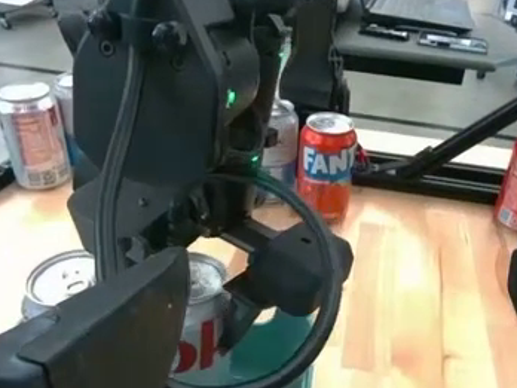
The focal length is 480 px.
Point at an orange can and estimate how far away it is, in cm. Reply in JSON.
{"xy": [329, 136], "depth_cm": 52.6}
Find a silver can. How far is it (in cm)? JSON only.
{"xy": [28, 112], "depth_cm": 55.0}
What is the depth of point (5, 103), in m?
0.547
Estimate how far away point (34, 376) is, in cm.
5.6
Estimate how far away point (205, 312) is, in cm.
25.0
